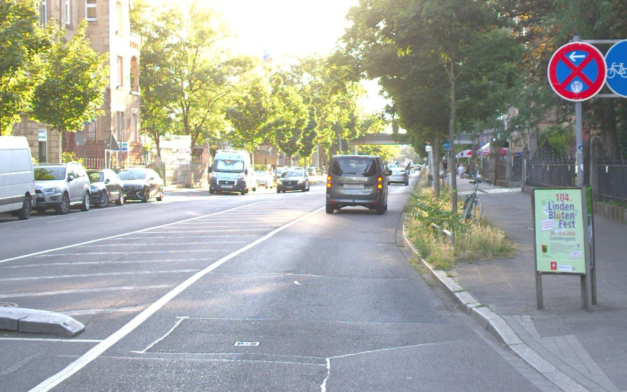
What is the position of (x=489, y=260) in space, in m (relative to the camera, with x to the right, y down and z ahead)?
(2.77, 1.01, 20.04)

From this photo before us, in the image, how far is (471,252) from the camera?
20242 millimetres

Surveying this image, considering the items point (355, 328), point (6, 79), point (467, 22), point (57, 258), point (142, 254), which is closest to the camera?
point (355, 328)

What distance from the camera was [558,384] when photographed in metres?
10.1

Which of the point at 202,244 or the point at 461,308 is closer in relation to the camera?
the point at 461,308

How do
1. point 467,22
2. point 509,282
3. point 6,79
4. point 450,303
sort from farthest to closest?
point 6,79
point 467,22
point 509,282
point 450,303

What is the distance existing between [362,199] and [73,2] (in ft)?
135

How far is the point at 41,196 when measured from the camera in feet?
126

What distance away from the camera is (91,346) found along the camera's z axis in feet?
38.0

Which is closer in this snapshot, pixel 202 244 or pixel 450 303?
pixel 450 303

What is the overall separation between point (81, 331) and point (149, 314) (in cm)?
209

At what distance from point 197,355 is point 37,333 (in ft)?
4.90

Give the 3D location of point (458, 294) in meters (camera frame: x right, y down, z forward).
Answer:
(1.89, 1.27, 16.58)

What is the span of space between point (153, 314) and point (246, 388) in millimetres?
4563

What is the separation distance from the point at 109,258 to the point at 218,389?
12412 mm

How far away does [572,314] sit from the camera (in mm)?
13508

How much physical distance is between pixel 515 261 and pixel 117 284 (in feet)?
21.1

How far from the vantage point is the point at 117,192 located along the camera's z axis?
47656 mm

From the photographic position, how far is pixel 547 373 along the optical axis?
34.6 ft

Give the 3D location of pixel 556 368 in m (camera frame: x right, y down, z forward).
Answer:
(2.04, 1.44, 10.67)

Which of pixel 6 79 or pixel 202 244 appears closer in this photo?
pixel 202 244

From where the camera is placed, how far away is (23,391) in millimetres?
9151

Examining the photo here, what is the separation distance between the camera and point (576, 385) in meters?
9.88
